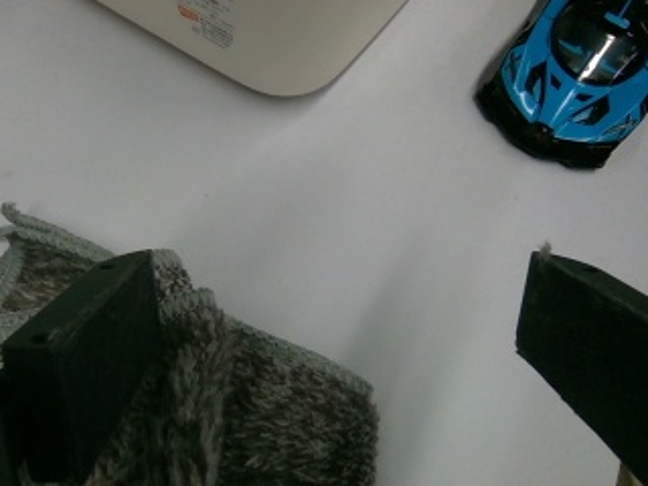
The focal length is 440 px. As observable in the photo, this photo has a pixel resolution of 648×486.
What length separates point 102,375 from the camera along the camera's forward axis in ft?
0.231

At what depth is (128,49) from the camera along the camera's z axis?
0.208m

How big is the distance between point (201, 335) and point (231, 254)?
0.245 ft

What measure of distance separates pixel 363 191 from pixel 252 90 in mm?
73

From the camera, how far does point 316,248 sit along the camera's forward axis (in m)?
0.178

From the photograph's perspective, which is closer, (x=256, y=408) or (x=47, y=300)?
(x=256, y=408)

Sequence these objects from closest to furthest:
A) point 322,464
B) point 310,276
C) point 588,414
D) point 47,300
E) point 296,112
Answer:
point 588,414 → point 322,464 → point 47,300 → point 310,276 → point 296,112

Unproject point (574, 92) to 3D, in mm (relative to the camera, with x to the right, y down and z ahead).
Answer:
(113, -69, 205)

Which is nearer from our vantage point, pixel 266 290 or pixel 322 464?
pixel 322 464

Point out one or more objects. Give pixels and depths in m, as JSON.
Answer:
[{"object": "grey fuzzy cloth", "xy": [276, 403], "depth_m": 0.125}]

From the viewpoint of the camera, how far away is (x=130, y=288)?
0.082 meters

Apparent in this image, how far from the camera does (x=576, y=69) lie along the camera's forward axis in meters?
0.208

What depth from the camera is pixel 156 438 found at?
9.1 centimetres

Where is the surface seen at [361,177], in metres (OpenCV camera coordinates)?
(0.016, -0.029, 0.195)

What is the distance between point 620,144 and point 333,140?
144mm

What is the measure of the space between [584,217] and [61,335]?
0.691 ft

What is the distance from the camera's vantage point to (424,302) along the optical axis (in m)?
0.175

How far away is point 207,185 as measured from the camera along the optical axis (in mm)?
183
